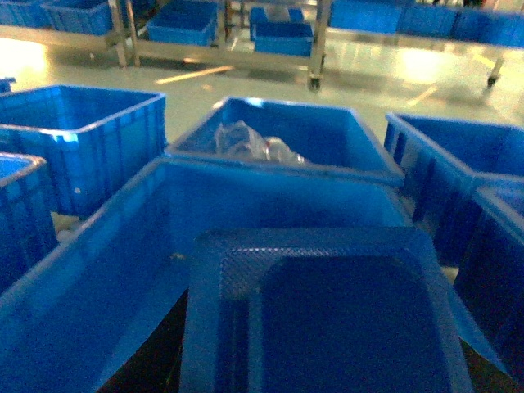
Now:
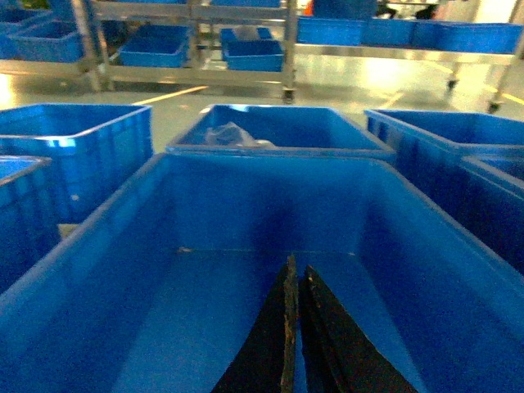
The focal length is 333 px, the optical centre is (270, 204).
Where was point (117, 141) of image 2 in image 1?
[125, 133]
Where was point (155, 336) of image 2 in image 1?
[132, 352]
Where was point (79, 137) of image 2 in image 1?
[84, 132]
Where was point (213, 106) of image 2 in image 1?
[227, 99]
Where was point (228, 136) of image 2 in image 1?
[238, 135]
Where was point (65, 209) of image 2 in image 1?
[67, 200]
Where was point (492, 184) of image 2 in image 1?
[503, 227]
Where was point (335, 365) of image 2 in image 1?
on the gripper
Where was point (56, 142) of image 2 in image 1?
[60, 137]
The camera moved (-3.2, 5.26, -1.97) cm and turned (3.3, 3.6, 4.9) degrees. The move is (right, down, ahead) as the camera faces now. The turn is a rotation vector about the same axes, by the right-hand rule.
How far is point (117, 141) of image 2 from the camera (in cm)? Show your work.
Match in image 1: (125, 133)
Lens distortion: small
With the camera's turn undone = (125, 133) rotated by (-3.3, -3.6, -4.9) degrees = (96, 165)
Shift in y = 165 - 141 = 24 px
Pixels from centre = 165 - 204 = -39 px
Depth = (focal length × move down - pixels from centre × move ahead) / shift = (333 × 5.26 - (-39) × (-1.97)) / 24 = (1751.58 - 76.83) / 24 = 1674.75 / 24 = 69.8 cm
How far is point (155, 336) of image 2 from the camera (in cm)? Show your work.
Match in image 1: (132, 352)
Lens distortion: small
With the camera's turn undone = (132, 352) rotated by (-3.3, -3.6, -4.9) degrees = (117, 393)
Shift in y = 393 - 336 = 57 px
Pixels from centre = 393 - 204 = 189 px
Depth = (focal length × move down - pixels from centre × move ahead) / shift = (333 × 5.26 - 189 × (-1.97)) / 57 = (1751.58 - (-372.33)) / 57 = 2123.91 / 57 = 37.3 cm
